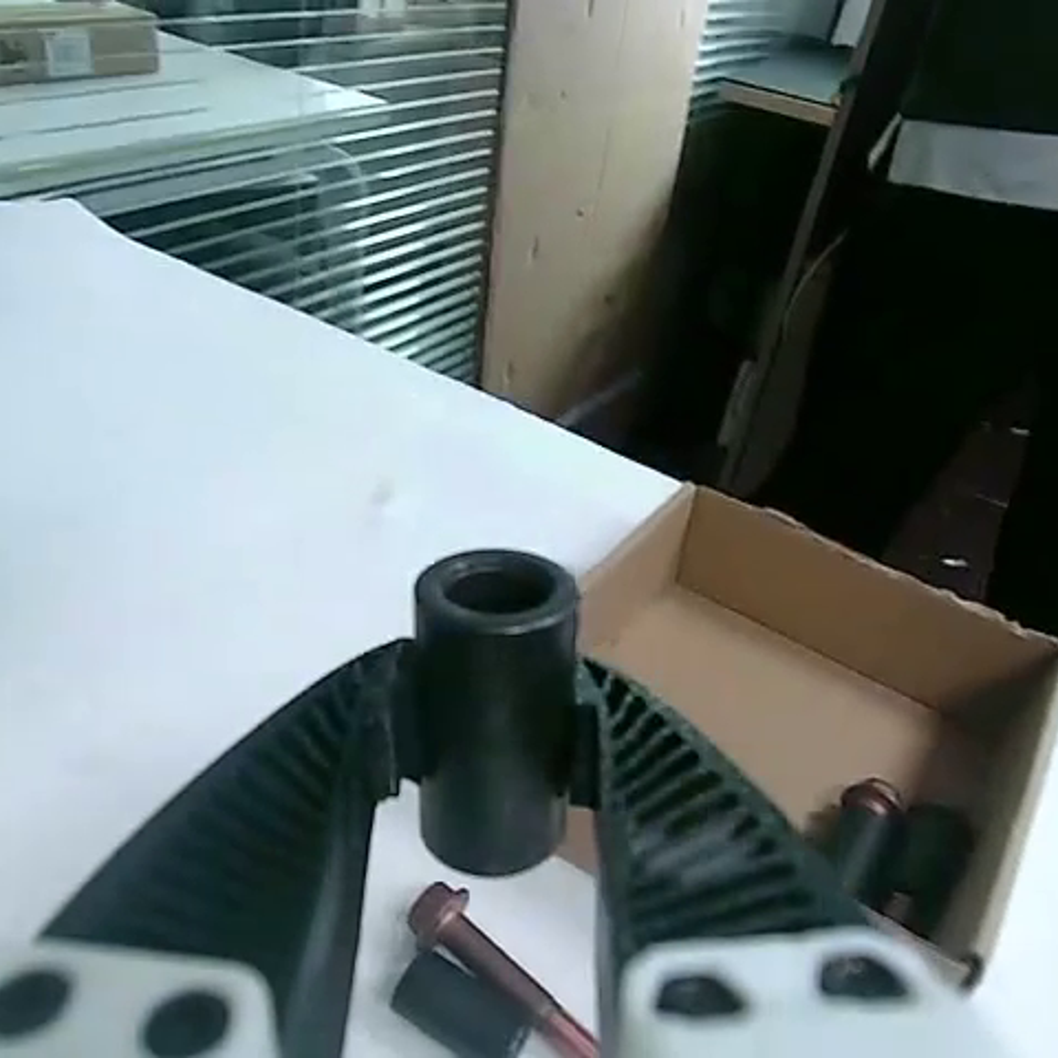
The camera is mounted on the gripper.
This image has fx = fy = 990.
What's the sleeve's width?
Approximately 20 mm.

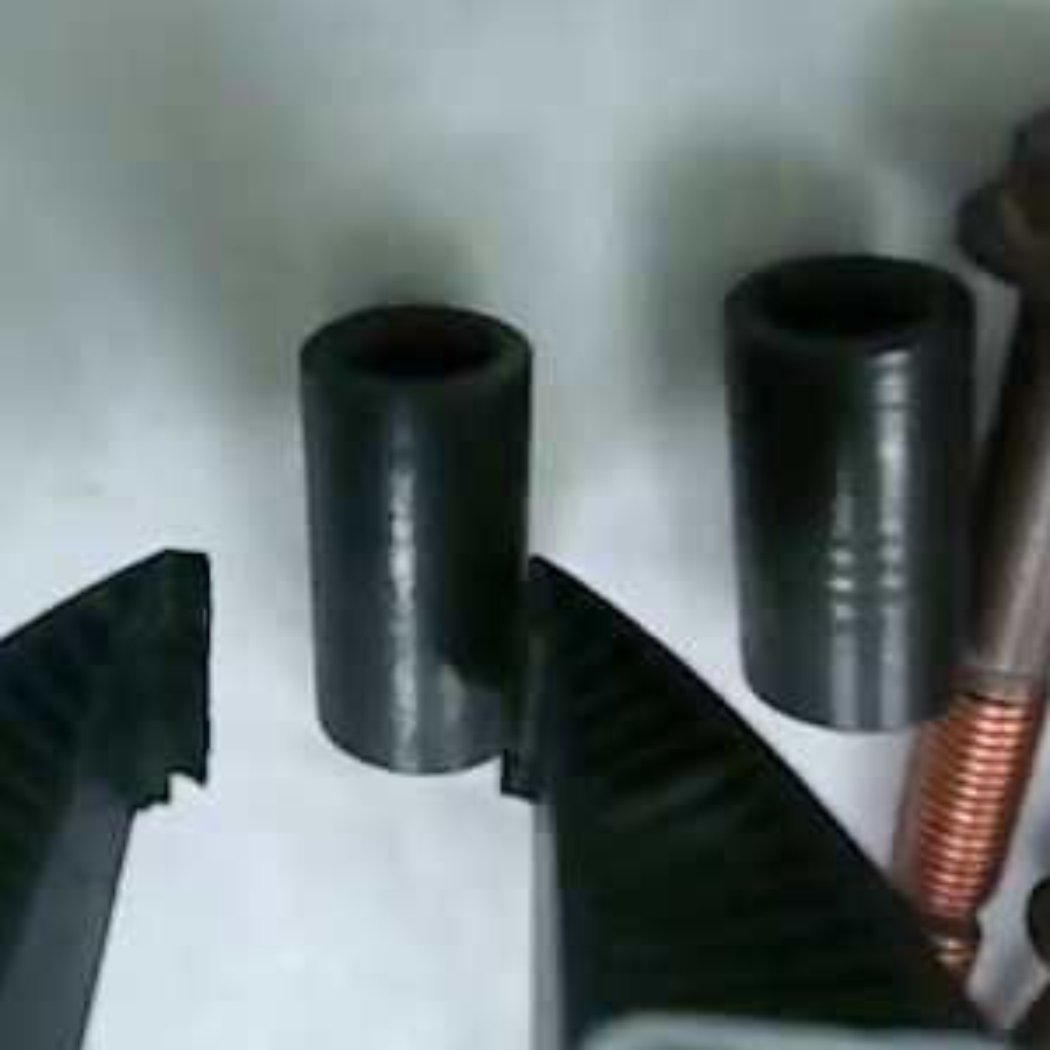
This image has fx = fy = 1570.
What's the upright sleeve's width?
Approximately 17 mm.

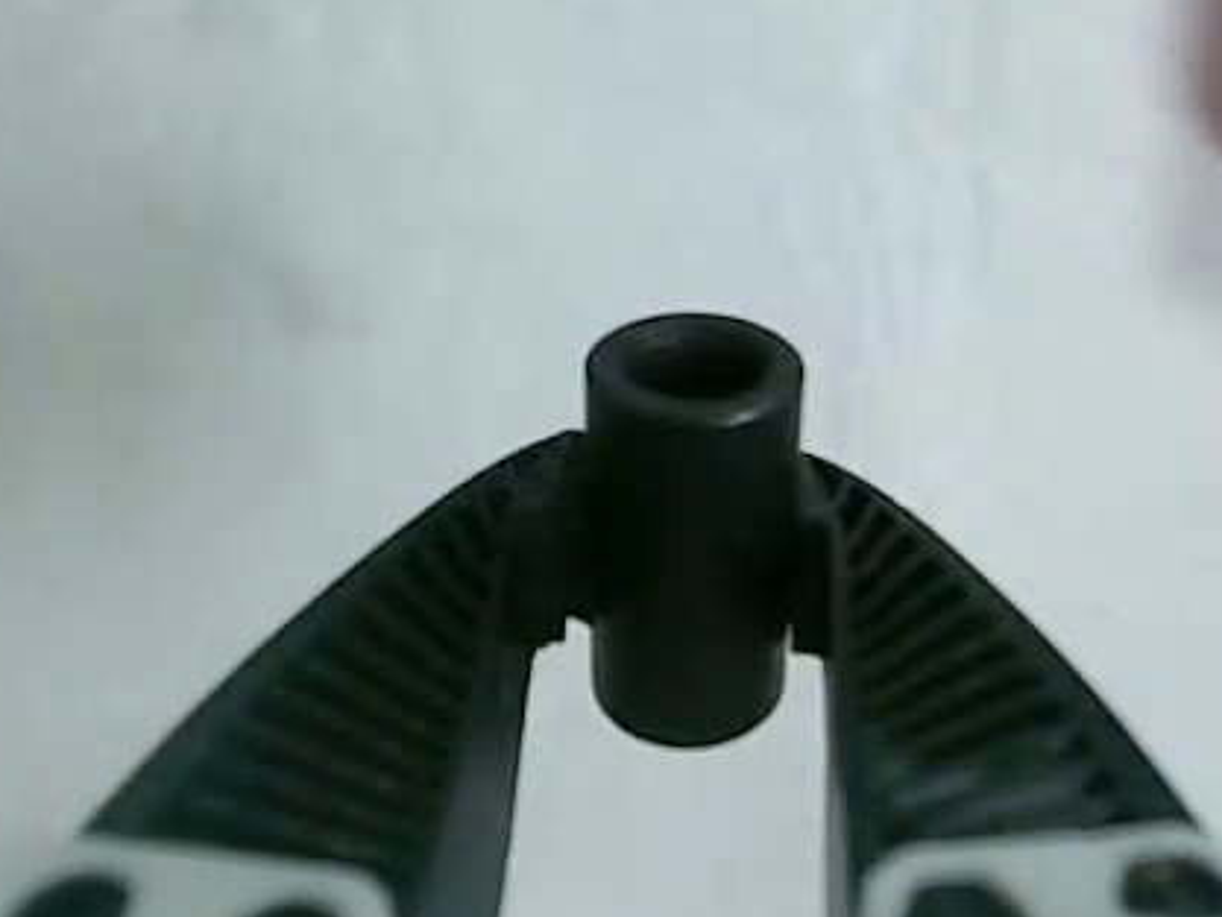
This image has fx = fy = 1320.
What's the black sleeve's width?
Approximately 21 mm.

